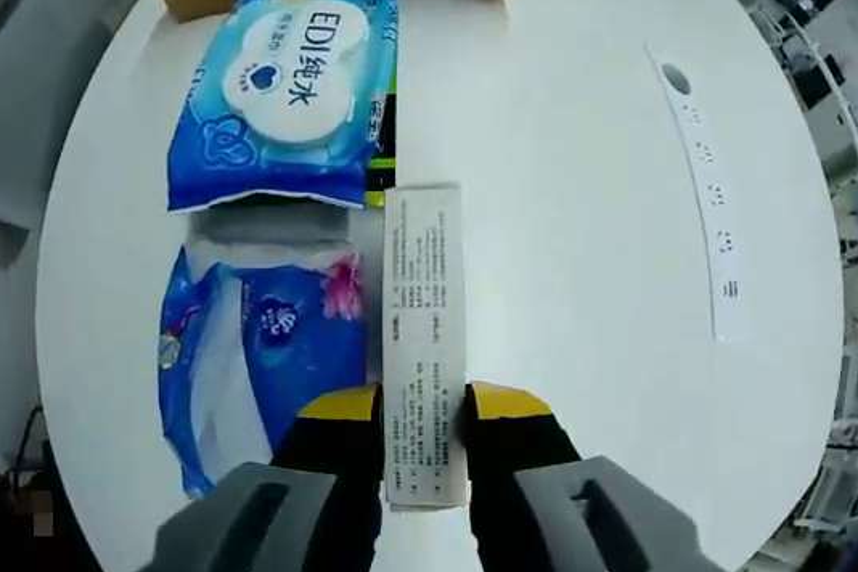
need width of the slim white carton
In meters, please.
Somewhere near 0.028 m.
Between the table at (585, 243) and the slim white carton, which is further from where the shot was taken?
The table, I'd say.
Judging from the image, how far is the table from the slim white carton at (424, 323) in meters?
0.131 m or so.
